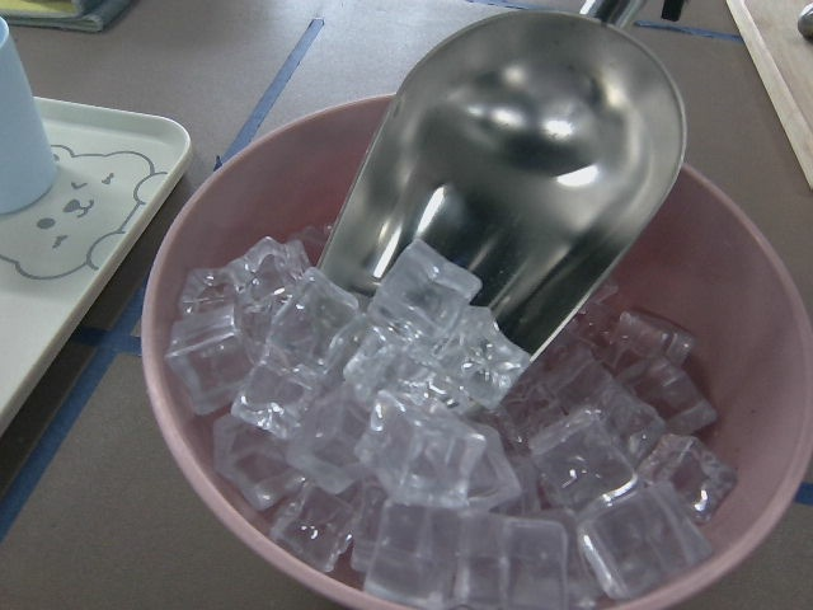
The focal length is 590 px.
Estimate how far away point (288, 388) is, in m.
0.182
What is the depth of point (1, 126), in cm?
29.0
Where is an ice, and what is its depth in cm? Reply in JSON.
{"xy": [639, 539], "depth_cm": 15.6}
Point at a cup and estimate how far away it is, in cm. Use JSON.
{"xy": [27, 158], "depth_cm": 31.2}
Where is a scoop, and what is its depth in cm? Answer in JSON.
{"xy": [526, 151], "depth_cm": 20.1}
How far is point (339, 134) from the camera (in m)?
0.243
